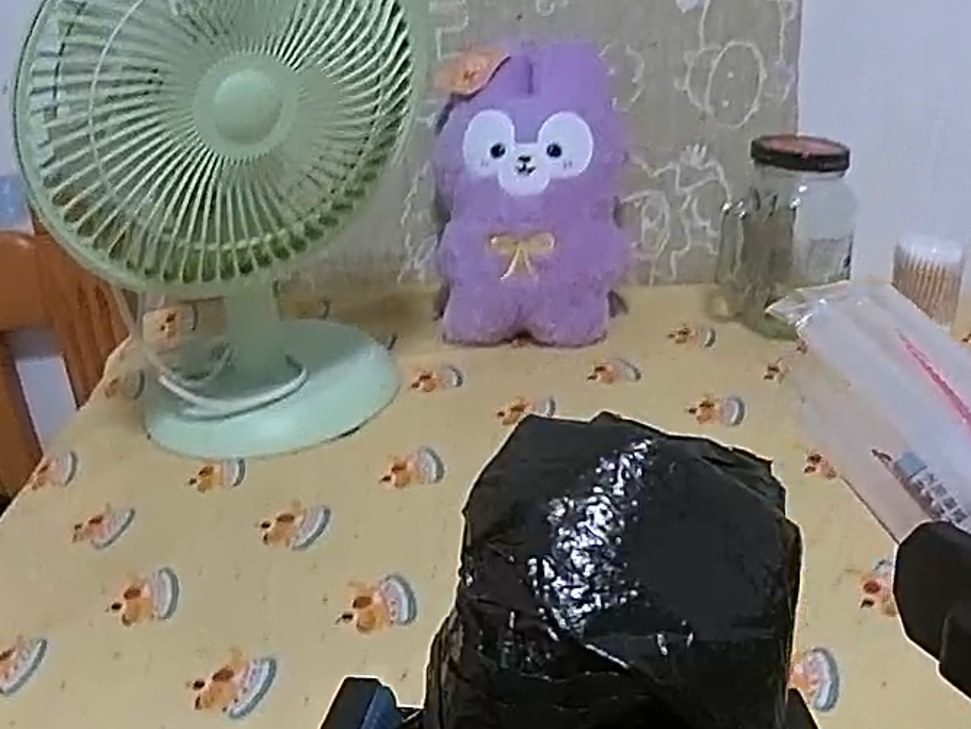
Prompt: Set the gripper width for the purple plush bunny: how wide is it (inches)?
Response: About 4.8 inches.

Prompt: depth from camera for the green desk fan
(Unit: inches)
Response: About 14.1 inches.

